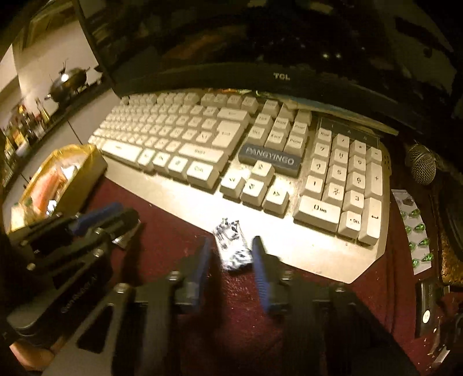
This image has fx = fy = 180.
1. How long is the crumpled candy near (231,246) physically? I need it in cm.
3.6 cm.
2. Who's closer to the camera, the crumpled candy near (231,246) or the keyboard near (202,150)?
Should be the crumpled candy.
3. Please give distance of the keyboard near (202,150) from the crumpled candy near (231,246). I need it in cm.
Roughly 9.5 cm in a straight line.
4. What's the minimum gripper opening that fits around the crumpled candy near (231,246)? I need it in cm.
1.9 cm or so.
